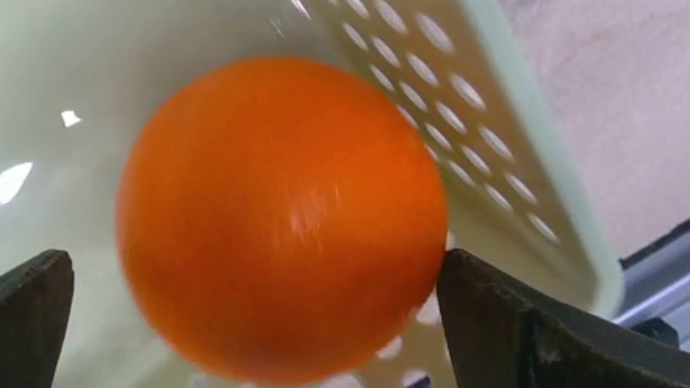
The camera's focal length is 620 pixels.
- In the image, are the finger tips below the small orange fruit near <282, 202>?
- Yes.
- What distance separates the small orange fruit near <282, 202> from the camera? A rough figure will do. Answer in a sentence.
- Its depth is about 122mm.
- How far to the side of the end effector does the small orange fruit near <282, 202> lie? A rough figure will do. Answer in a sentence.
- That's 6mm right.
